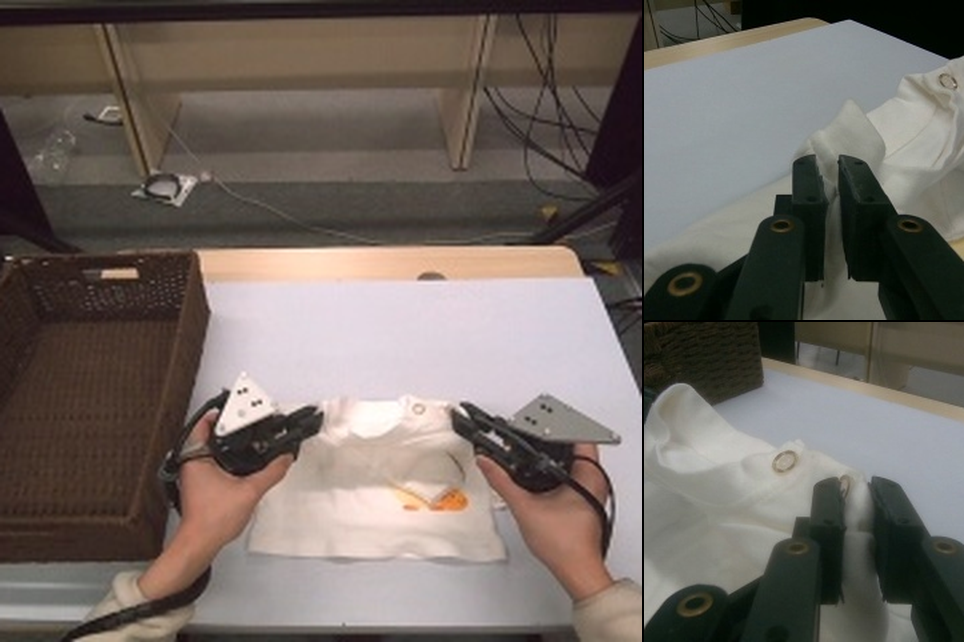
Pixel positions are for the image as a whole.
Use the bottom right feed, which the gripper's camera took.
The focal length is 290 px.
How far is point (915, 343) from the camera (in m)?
1.55
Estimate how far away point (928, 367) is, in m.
1.58
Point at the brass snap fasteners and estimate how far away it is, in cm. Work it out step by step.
Position in the image: (784, 461)
Endpoints: (774, 471), (794, 451)
Span in the image = √((794 − 774)² + (471 − 451)²) = 28 px
True span ≈ 1.4 cm
Depth = focal length × true span ÷ span in the image = 290 × 1.4 ÷ 28 = 14.5 cm
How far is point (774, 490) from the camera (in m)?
0.14
